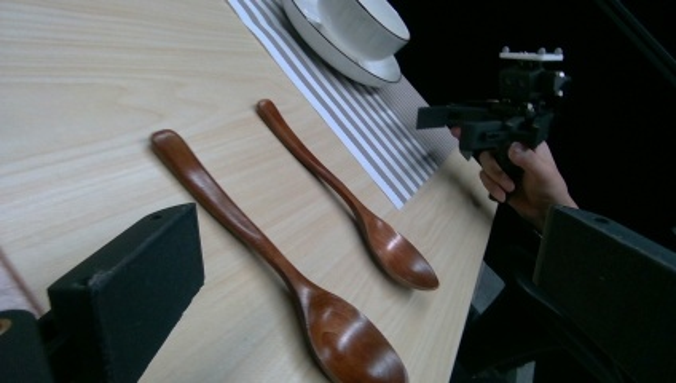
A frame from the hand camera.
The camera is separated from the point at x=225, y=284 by 16.3 cm.
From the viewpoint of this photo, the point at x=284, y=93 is 29.8 cm away.
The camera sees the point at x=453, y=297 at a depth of 28.3 cm.
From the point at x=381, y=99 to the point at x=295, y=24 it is 13.9 cm.
